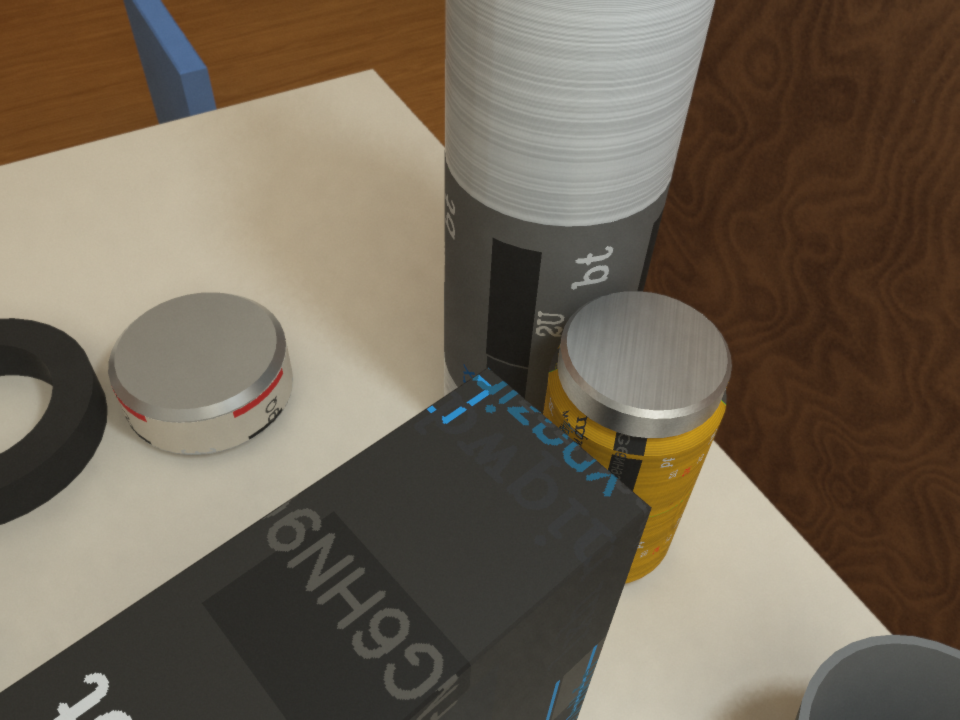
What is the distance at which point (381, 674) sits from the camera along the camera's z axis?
0.602ft

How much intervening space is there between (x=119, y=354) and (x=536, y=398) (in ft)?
0.669

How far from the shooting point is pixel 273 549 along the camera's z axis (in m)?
0.202

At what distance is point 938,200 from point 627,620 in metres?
0.366

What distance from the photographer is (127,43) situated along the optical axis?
7.136 feet

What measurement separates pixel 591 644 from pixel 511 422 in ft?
0.275

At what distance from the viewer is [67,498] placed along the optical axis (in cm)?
39.7

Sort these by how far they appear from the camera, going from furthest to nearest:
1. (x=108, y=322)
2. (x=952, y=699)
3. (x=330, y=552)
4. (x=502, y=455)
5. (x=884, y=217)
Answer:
(x=884, y=217) → (x=108, y=322) → (x=952, y=699) → (x=502, y=455) → (x=330, y=552)

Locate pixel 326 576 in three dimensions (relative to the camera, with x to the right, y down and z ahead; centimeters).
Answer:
(-3.6, 5.1, 19.8)

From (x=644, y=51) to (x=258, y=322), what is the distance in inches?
9.78

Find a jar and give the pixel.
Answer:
(642, 401)

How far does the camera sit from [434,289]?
0.498 m

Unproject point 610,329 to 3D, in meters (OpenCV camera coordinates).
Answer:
(0.048, -0.011, 0.309)

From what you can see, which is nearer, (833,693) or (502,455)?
(502,455)

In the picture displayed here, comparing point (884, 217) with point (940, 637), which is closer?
point (884, 217)

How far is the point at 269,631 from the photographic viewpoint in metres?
0.189

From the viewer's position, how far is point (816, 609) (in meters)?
0.373

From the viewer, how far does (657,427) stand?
289 mm
